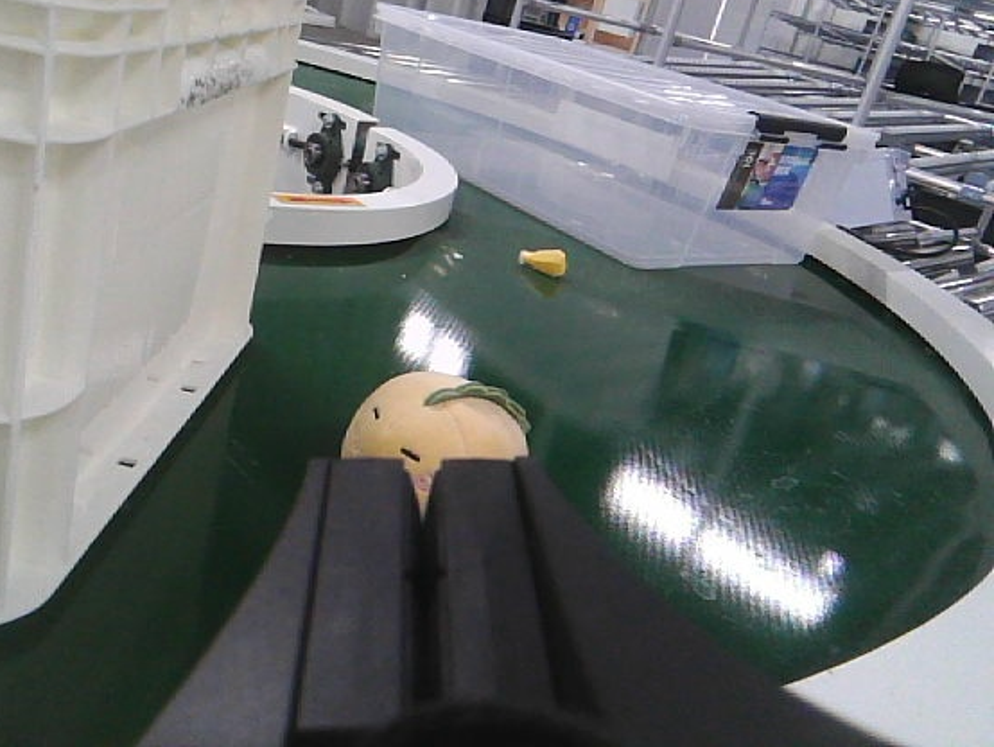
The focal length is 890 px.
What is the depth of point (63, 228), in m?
0.274
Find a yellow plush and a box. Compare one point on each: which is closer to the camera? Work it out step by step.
Yellow plush: pixel (426, 419), depth ≈ 36.4 cm
Box: pixel (637, 155), depth ≈ 90.6 cm
Depths: 36.4 < 90.6
Answer: yellow plush
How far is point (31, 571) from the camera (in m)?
0.315
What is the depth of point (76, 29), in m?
0.249
